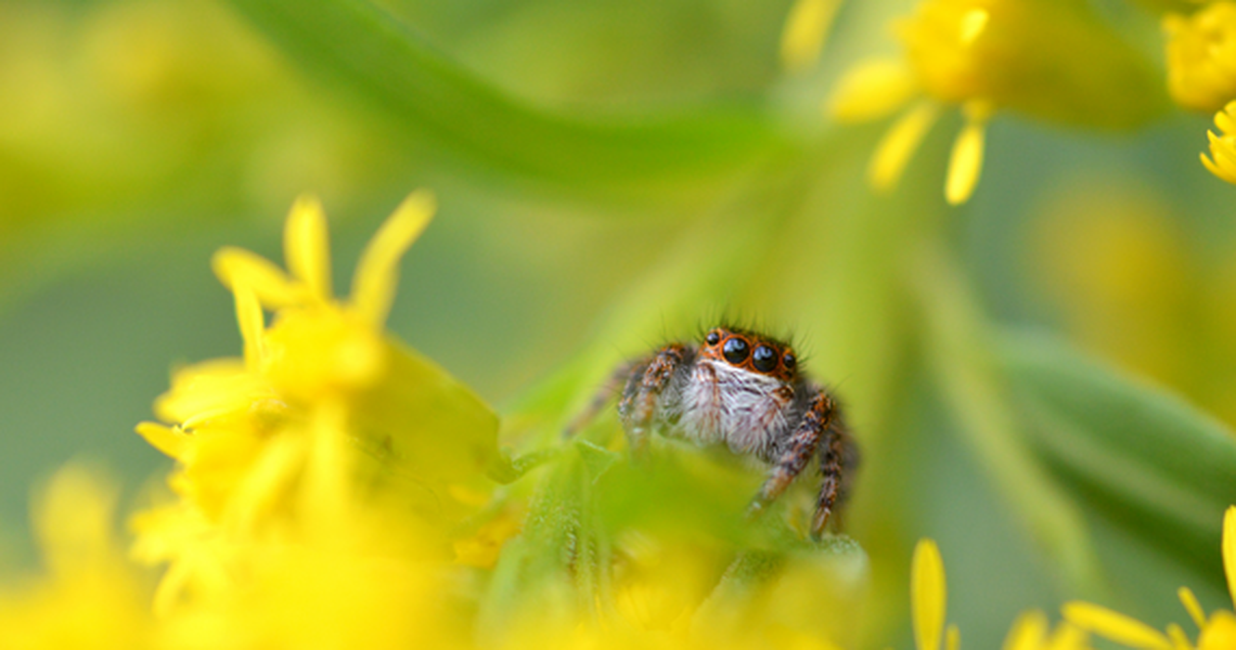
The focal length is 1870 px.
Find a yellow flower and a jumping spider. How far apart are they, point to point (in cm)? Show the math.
Yellow flower: pixel (311, 423), depth ~ 4.2 cm
Jumping spider: pixel (736, 410), depth ~ 4.5 cm
Gap in the image plane ~ 1.0 cm
Depth gap = 4.5 - 4.2 = 0.3 cm
Distance = sqrt(gap in the image plane**2 + depth gap**2) = sqrt(1.0**2 + 0.3**2) = 1.0 cm
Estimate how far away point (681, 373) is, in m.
0.046
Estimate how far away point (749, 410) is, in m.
0.045
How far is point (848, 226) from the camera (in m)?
0.062
